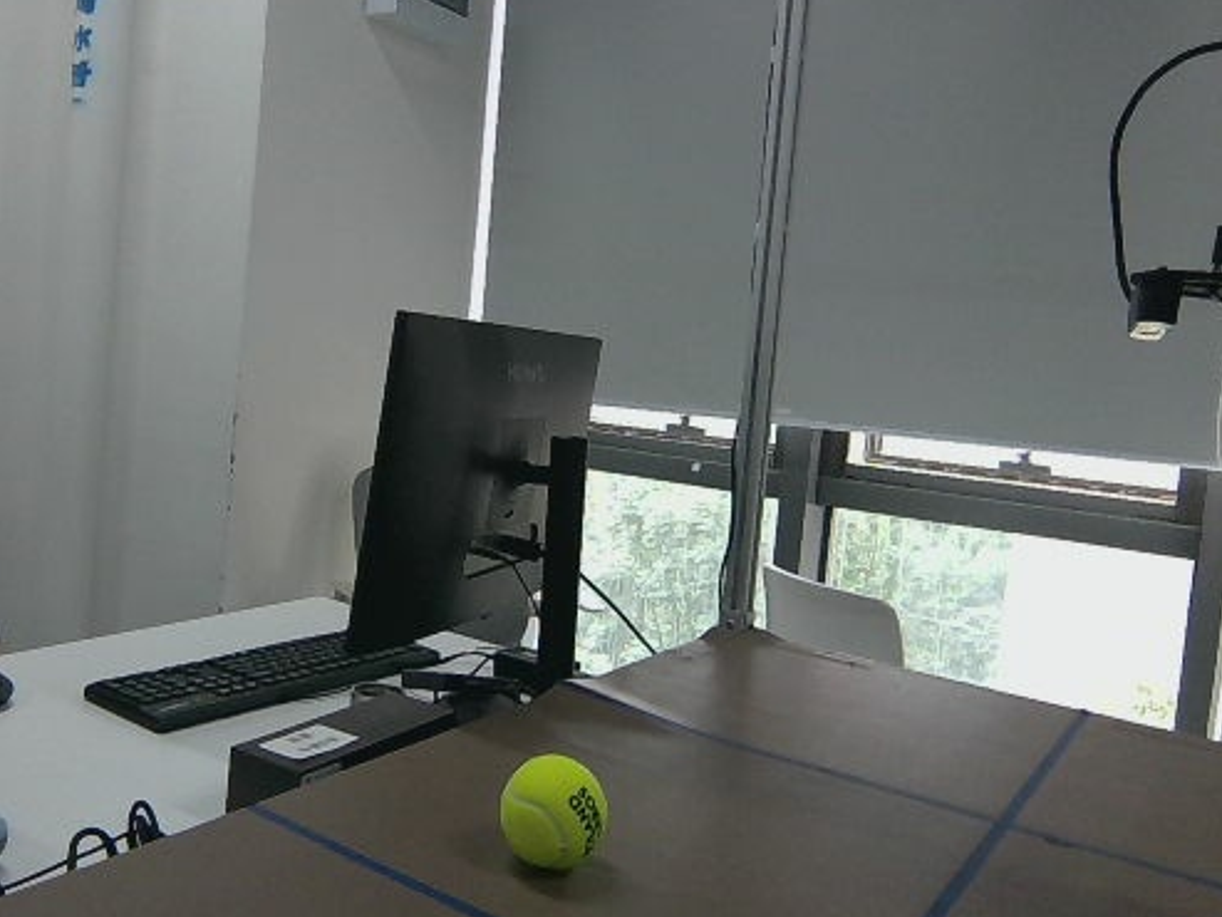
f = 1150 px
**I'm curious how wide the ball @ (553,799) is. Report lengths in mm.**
66 mm

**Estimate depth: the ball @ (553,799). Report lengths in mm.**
709 mm

